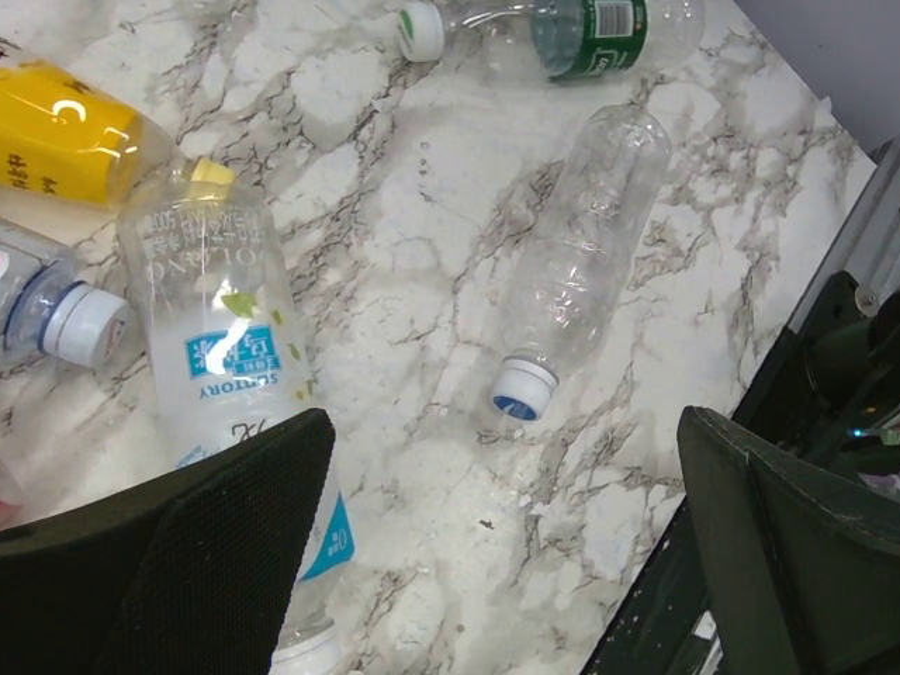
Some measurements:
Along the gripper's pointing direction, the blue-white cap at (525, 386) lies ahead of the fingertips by 10.4 cm.
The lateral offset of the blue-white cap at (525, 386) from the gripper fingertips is 0.4 cm right.
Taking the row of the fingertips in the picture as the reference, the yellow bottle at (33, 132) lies above it.
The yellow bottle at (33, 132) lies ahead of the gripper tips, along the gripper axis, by 14.4 cm.
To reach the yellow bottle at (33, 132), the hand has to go left.
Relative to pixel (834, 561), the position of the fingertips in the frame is higher.
